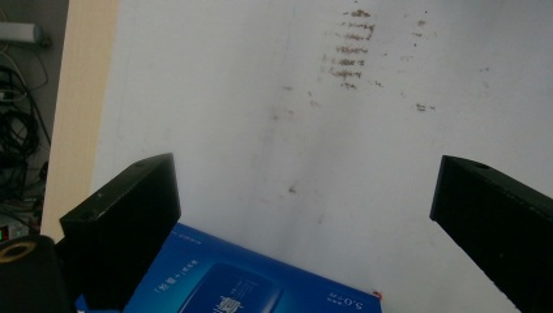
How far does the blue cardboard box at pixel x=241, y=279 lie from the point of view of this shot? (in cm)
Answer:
Its depth is about 24.9 cm.
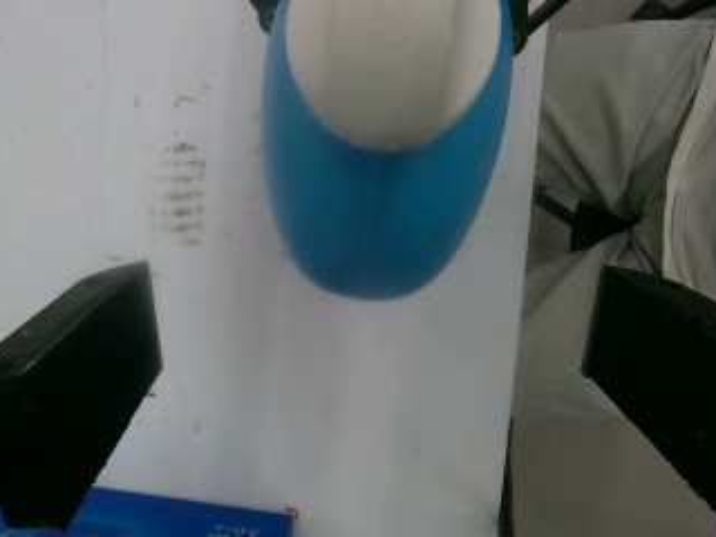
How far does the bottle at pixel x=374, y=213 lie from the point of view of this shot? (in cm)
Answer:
Its depth is about 10.2 cm.
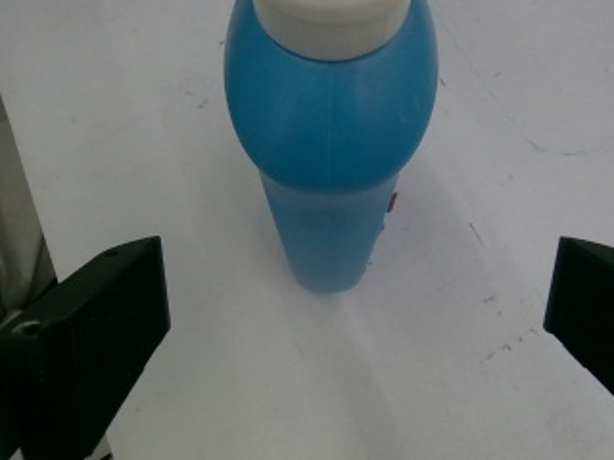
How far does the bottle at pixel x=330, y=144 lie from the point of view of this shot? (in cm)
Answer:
Its depth is about 9.1 cm.
